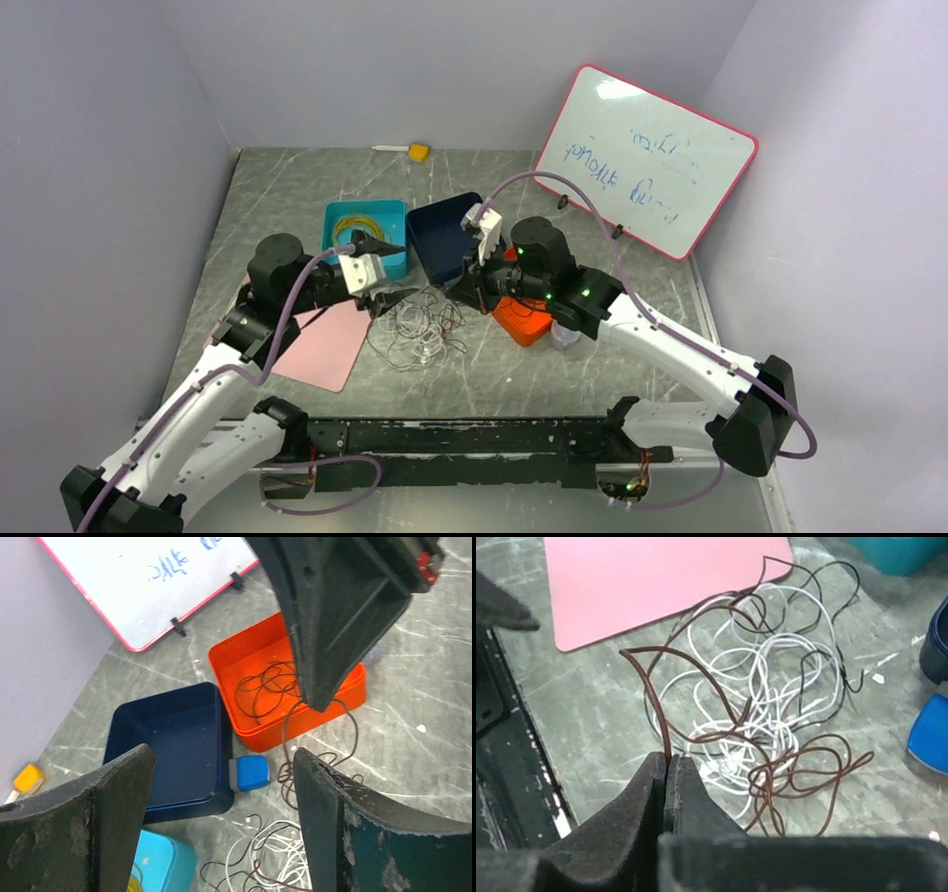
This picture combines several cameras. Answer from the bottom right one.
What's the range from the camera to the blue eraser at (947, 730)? Roughly 12.7 in.
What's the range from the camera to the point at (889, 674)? Roughly 14.2 in.
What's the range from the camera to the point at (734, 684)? Roughly 15.4 in.
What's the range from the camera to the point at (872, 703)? Roughly 14.2 in.
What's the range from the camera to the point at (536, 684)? Roughly 17.4 in.
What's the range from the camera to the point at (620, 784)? Roughly 15.7 in.
